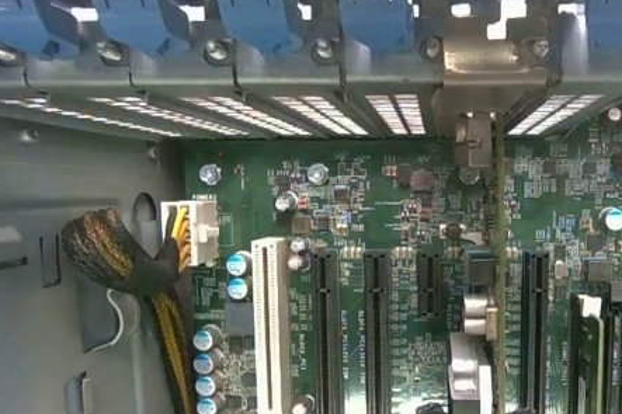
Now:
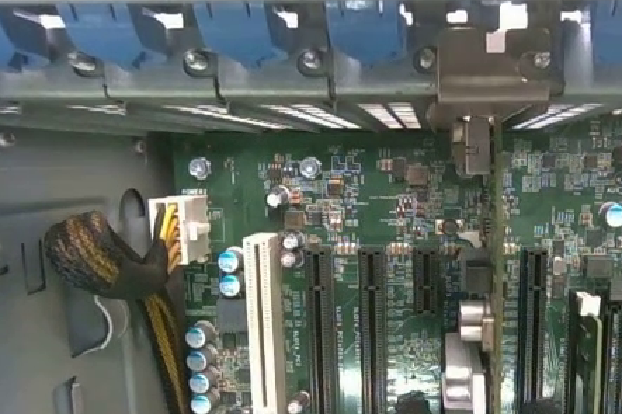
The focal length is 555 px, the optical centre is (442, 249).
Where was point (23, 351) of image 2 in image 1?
[37, 342]
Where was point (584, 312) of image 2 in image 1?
[586, 313]
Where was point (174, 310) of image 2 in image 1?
[183, 311]
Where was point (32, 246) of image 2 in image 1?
[50, 240]
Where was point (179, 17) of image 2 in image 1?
[201, 10]
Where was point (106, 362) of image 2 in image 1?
[115, 360]
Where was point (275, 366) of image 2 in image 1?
[281, 368]
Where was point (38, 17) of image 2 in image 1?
[71, 9]
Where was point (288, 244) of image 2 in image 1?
[295, 247]
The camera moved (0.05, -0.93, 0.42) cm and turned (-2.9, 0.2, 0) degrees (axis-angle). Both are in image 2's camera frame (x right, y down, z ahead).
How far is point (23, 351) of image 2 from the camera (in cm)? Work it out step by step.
Same point in image 1: (37, 342)
Lens distortion: too large to triangulate
Estimated depth: about 14.3 cm
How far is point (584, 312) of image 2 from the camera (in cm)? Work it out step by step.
Same point in image 1: (586, 313)
Lens distortion: small
Corrected for the turn = (586, 313) rotated by (2.9, -0.2, 0) degrees = (583, 285)
Shift in y = 285 - 312 = -27 px
Pixels from centre = 285 - 249 = 36 px
Depth = (focal length * move down - pixels from centre * move ahead) / shift = (555 * (-0.93) - 36 * 0.42) / (-27) = (-516.15 - 15.12) / (-27) = -531.27 / (-27) = 19.7 cm
